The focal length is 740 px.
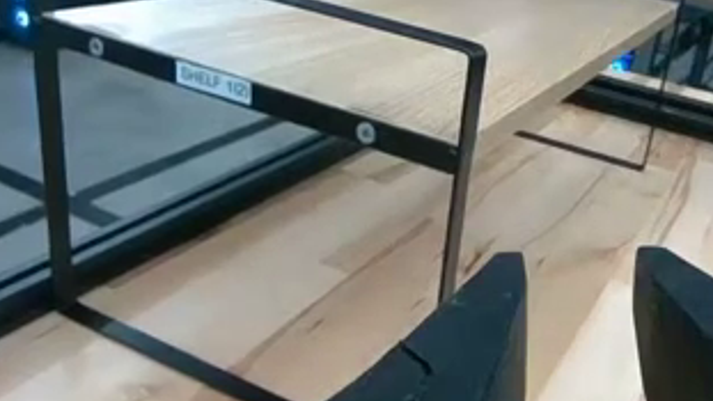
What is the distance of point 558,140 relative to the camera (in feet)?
2.163

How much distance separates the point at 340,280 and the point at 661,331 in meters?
0.358

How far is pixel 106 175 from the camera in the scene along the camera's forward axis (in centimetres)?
226.3

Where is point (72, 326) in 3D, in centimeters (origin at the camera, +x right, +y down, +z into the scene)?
(-13.2, 5.9, 39.3)

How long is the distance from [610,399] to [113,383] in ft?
0.751

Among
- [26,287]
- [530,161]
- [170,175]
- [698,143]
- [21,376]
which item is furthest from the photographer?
[170,175]

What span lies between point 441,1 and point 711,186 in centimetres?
30.6

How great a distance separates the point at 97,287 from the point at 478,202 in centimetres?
25.2

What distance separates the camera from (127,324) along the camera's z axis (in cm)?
39.6

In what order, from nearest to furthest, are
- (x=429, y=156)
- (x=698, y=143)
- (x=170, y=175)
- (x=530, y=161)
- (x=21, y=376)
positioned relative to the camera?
(x=429, y=156) → (x=21, y=376) → (x=530, y=161) → (x=698, y=143) → (x=170, y=175)

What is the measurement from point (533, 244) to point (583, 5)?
0.170 meters

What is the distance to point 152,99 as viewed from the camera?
2.806 meters

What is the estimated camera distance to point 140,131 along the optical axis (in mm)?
2544

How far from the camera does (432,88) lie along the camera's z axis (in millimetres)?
297

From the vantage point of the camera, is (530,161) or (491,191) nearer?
(491,191)

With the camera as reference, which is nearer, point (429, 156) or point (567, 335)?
point (429, 156)

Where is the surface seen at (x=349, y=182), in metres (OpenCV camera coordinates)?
(-0.002, -0.014, 0.555)

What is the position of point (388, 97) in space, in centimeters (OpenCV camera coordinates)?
(1.3, -3.9, 28.4)

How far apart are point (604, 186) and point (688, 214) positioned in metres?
0.071

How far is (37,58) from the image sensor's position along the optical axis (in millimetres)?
353

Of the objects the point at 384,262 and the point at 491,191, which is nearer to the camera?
the point at 384,262

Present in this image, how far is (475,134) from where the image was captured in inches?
9.72

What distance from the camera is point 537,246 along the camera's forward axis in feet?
1.599
